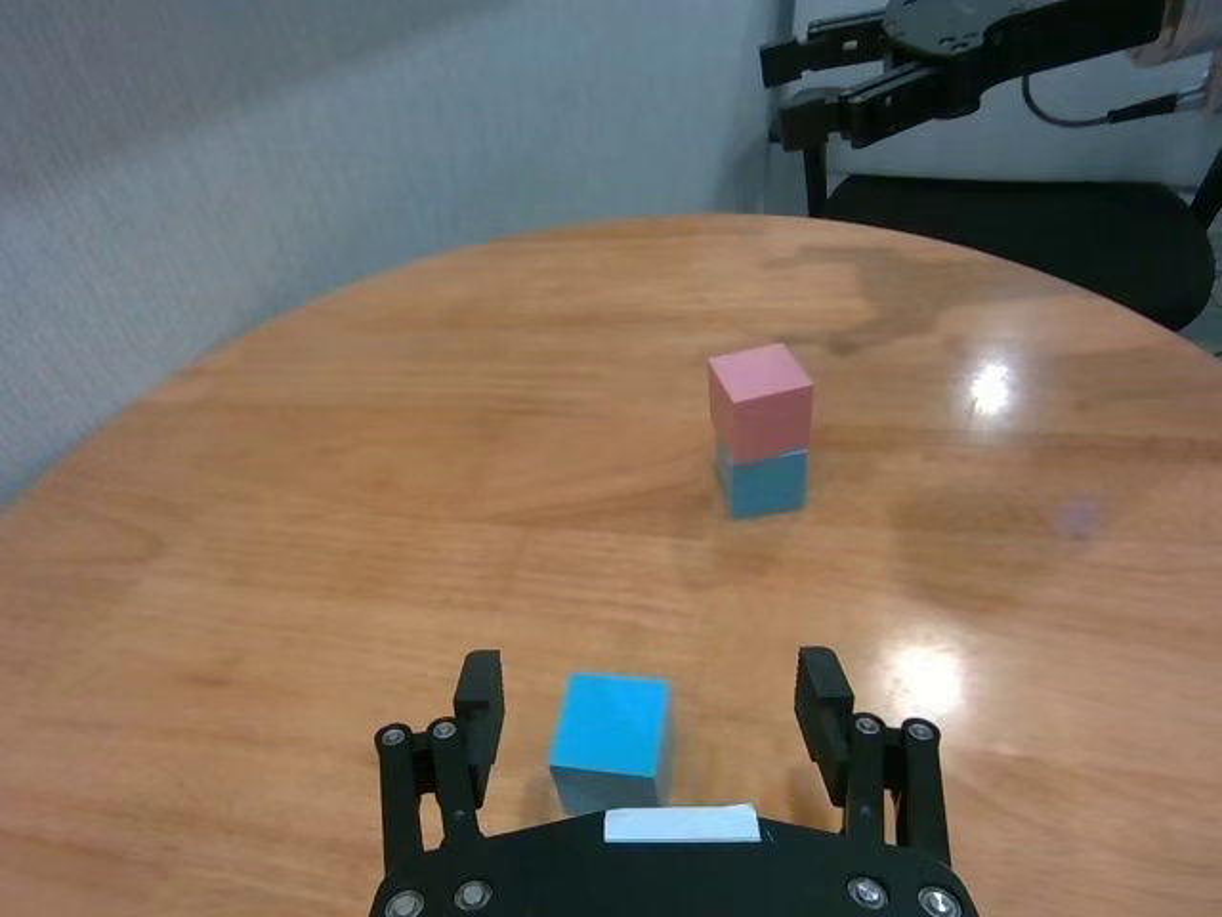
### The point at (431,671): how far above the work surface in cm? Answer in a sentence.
The point at (431,671) is 0.0 cm above the work surface.

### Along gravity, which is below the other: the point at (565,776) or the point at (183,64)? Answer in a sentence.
Of the point at (565,776) and the point at (183,64), the point at (565,776) is lower.

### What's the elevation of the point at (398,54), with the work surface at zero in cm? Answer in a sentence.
The point at (398,54) is 10.8 cm above the work surface.

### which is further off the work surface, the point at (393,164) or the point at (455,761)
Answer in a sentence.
The one that's higher is the point at (455,761).

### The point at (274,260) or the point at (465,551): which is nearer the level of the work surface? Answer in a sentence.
The one that's lower is the point at (465,551).

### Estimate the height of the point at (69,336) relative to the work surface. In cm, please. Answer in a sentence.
Measured up from the work surface, the point at (69,336) is at 5.0 cm.

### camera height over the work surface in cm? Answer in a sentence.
The lens's height over the work surface is 22.0 cm.

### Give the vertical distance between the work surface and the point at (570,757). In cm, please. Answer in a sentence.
Measured up from the work surface, the point at (570,757) is at 3.0 cm.

